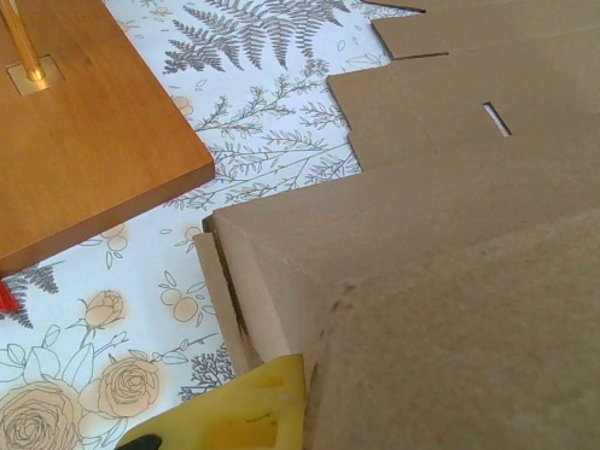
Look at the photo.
How far off is pixel [53, 274] from whoever took this picture? roughly 235 millimetres
Pick the farther one: pixel [167, 164] or pixel [367, 88]. pixel [367, 88]
Camera-to-pixel [59, 274] range? roughly 235 millimetres
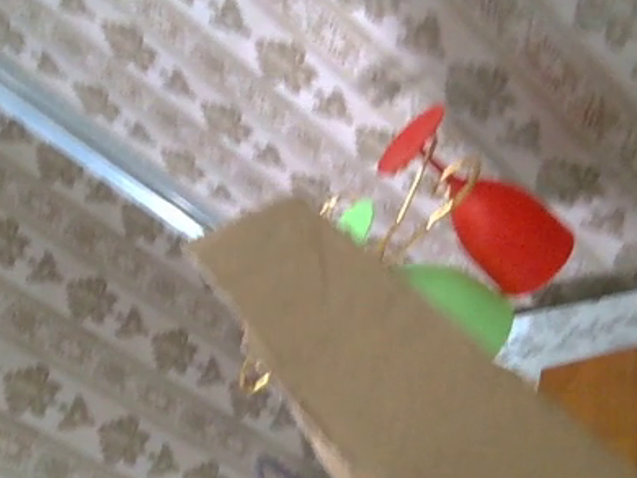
How far off is pixel [20, 374] from whoever took this picture? roughly 792 millimetres
Pick the farther one: pixel [257, 431] or pixel [343, 219]. pixel [257, 431]
Camera-to-pixel [82, 87] range? roughly 826 millimetres
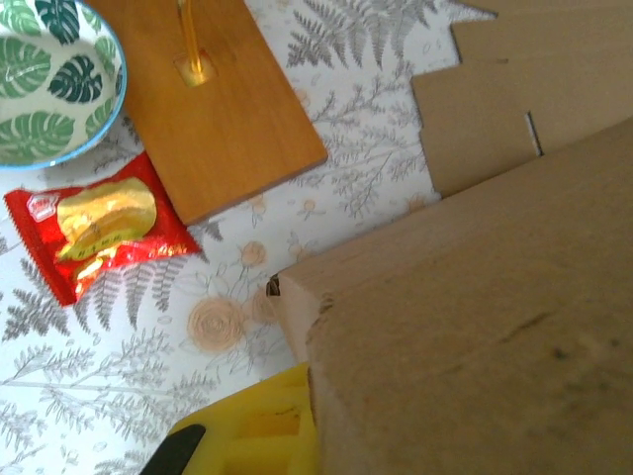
How far off is pixel [225, 378] from whoever took this picture? roughly 273 millimetres
Pick the farther one: pixel [112, 73] or pixel [287, 440]. pixel [112, 73]
Camera-to-pixel [150, 125] range? roughly 277 millimetres
